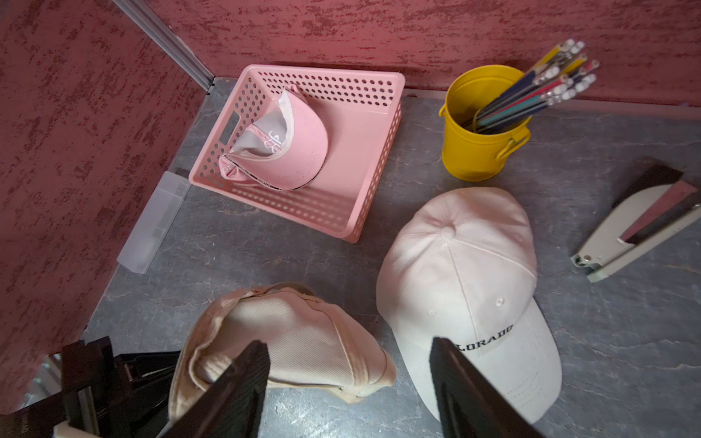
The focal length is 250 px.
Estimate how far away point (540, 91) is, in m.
0.222
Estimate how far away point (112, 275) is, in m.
0.617
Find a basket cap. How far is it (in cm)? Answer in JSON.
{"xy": [286, 169], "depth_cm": 45.7}
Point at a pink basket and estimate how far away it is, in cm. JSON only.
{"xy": [354, 102], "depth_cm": 46.3}
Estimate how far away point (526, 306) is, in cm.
25.4
